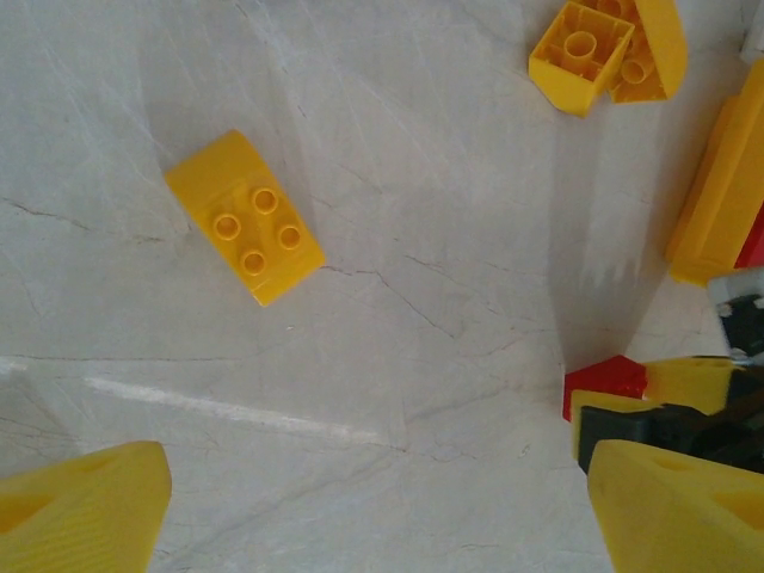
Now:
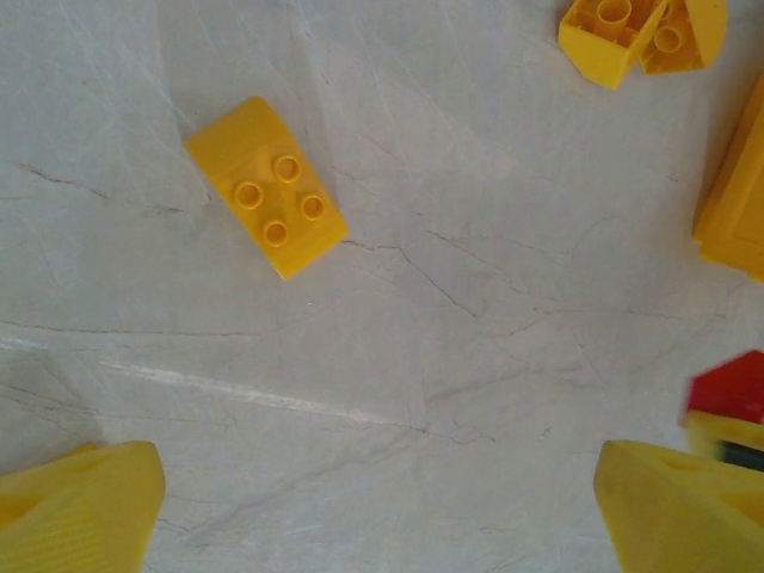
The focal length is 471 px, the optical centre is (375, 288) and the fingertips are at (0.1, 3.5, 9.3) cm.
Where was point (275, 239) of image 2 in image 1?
[252, 268]
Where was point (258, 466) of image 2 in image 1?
[239, 488]
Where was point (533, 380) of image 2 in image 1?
[512, 398]
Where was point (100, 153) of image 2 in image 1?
[81, 186]
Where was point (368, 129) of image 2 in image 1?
[345, 159]
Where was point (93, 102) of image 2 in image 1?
[75, 137]
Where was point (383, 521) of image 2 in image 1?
[366, 540]
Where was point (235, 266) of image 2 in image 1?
[215, 293]
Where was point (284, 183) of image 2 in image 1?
[261, 214]
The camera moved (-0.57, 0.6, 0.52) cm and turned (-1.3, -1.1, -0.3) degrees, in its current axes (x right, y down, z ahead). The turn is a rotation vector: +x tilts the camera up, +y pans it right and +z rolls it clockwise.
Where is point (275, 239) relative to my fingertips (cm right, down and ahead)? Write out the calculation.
Same point in image 1: (252, 268)
Lens distortion: small
Corrected for the turn = (252, 268) rotated by (1.3, 1.1, 0.3) degrees = (262, 257)
Parallax in y = 257 − 239 = 18 px
Pixels from centre = 257 − 288 = -31 px
Depth = (focal length × move down − pixels from centre × move ahead) / parallax = (471 × 0.6 − (-31) × 0.52) / 18 = (282.6 − (-16.12)) / 18 = 298.72 / 18 = 16.6 cm
Right of the camera = (x − centre x) × depth / focal length = (275 − 375) × 16.6 / 471 = -3.5 cm
Down from the camera = (y − centre y) × depth / focal length = (239 − 288) × 16.6 / 471 = -1.7 cm
From the fingertips = (right, down, depth) − fingertips = (-3.5, -1.7, 16.6) − (0.1, 3.5, 9.3) = (-3.6, -5.2, 7.3) cm
Would closing now pinch that exact spot? no
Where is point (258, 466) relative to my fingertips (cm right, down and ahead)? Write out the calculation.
Same point in image 1: (239, 488)
Lens distortion: small
Corrected for the turn = (239, 488) rotated by (1.3, 1.1, 0.3) degrees = (249, 474)
Parallax in x = 249 − 258 = -9 px, too small to triangulate
Depth by eye ≈ 21.7 cm
Right of the camera = (x − centre x) × depth / focal length = (258 − 375) × 21.7 / 471 = -5.4 cm
Down from the camera = (y − centre y) × depth / focal length = (466 − 288) × 21.7 / 471 = 8.2 cm
From the fingertips = (right, down, depth) − fingertips = (-5.4, 8.2, 21.7) − (0.1, 3.5, 9.3) = (-5.5, 4.7, 12.4) cm
Would closing now pinch that exact spot? no
